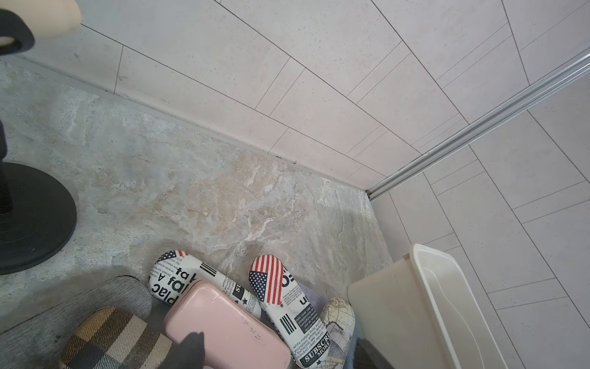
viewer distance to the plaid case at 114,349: 18.9 cm.
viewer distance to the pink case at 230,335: 26.7 cm.
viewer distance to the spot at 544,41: 52.4 cm.
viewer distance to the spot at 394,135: 65.8 cm.
